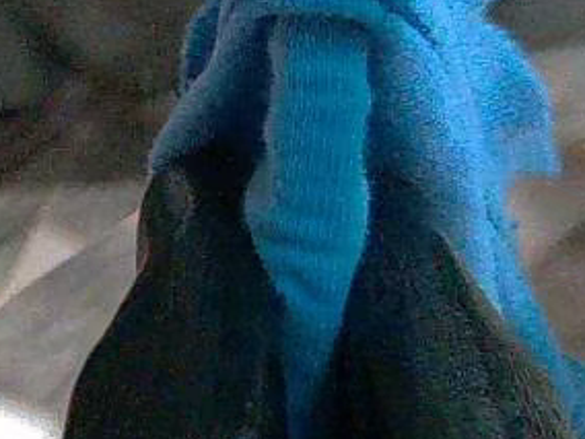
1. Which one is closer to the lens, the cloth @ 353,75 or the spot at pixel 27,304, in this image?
the cloth @ 353,75
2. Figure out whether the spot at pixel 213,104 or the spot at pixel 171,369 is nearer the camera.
the spot at pixel 171,369
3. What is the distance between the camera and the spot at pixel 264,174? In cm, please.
7.2 centimetres
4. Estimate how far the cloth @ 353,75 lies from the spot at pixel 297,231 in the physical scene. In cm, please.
1.4 centimetres
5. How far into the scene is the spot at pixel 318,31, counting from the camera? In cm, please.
7.0 centimetres
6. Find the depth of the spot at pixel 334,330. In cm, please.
6.9 centimetres
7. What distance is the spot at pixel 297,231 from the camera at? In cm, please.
6.9 centimetres
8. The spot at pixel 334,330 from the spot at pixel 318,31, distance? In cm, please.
2.5 centimetres
